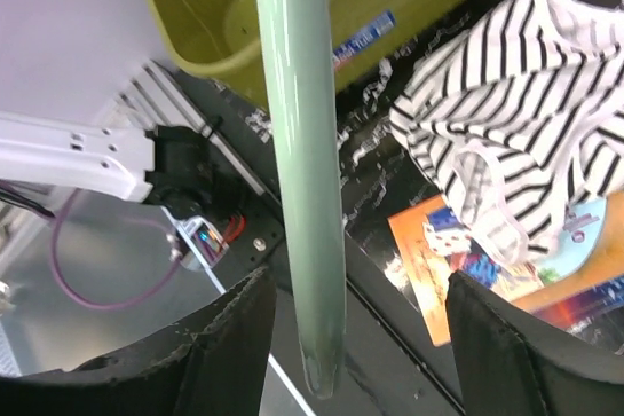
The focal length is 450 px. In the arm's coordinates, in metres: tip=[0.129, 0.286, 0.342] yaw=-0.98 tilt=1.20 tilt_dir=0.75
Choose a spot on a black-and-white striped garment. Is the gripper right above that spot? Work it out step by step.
Black-and-white striped garment: pixel (558, 100)
Where the gripper would land: (357, 281)
Error right in the picture ≈ 0.086 m
Error up in the picture ≈ 0.196 m
Picture right, in the arm's axes = (cos(yaw), sin(yaw)) = (cos(-0.98), sin(-0.98)) = (0.557, -0.830)
Picture up, in the arm's axes = (-sin(yaw), cos(yaw)) = (0.830, 0.557)
Move = error right × picture right + error up × picture up = 0.086 × (0.557, -0.830) + 0.196 × (0.830, 0.557) = (0.211, 0.038) m
Goal = tip + move = (0.129, 0.286) + (0.211, 0.038) = (0.340, 0.324) m
Distance to move = √(0.211² + 0.038²) = 0.214 m
Lined up (within 0.02 m)? 0.214 ≥ 0.02, so no
